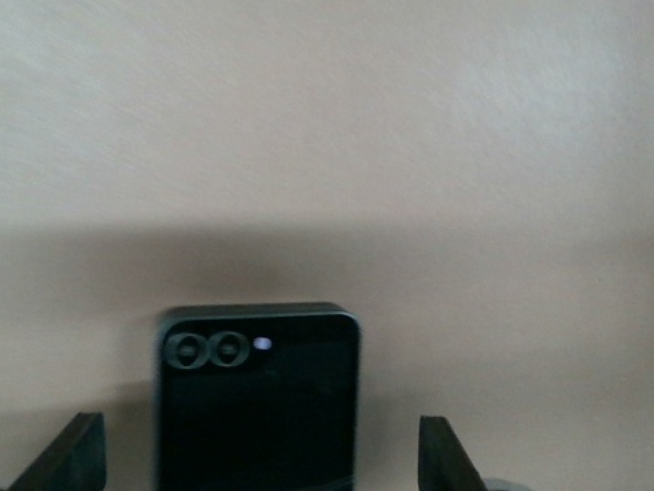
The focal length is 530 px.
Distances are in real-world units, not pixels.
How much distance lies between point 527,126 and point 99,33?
167 millimetres

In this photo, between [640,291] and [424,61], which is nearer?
[424,61]

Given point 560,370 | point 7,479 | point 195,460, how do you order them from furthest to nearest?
point 560,370 > point 7,479 > point 195,460

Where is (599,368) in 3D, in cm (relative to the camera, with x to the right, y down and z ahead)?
(12.5, 5.6, 25.3)

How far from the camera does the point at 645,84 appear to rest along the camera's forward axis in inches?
9.46

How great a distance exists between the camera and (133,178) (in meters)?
0.171

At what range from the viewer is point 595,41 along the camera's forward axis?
0.748 ft

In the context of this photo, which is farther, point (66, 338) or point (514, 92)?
point (514, 92)

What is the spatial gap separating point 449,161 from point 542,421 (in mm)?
127

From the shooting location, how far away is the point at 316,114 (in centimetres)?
19.0

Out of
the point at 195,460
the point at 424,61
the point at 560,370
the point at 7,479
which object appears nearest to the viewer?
the point at 195,460

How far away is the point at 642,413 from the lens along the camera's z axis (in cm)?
26.7

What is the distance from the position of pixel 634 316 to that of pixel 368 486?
5.80 inches

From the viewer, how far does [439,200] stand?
21.2 cm

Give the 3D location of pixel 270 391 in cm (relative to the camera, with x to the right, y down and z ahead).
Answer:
(-1.6, 4.2, 15.4)

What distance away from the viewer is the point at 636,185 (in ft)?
0.809

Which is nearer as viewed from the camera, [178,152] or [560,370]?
[178,152]

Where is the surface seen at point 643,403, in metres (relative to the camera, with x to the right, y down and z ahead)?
(0.153, 0.076, 0.267)

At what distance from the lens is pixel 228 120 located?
179 mm

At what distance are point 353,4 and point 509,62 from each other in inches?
2.76

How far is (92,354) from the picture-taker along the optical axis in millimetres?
174

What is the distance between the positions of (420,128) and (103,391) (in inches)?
5.85

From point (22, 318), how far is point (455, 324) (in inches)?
6.33
